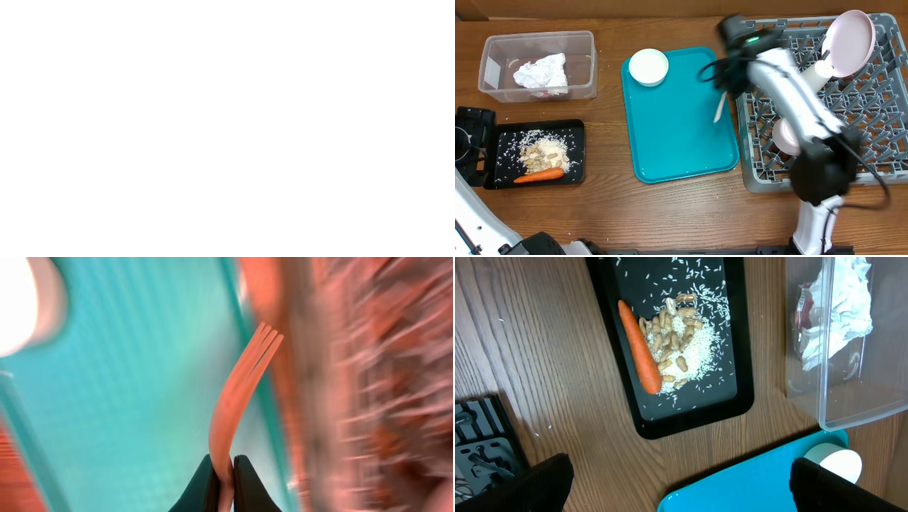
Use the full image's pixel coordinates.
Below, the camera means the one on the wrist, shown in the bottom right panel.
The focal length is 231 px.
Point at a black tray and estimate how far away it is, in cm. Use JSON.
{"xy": [739, 341], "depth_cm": 35.7}
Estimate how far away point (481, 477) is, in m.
0.32
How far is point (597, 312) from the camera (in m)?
0.31
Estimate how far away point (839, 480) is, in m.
0.07
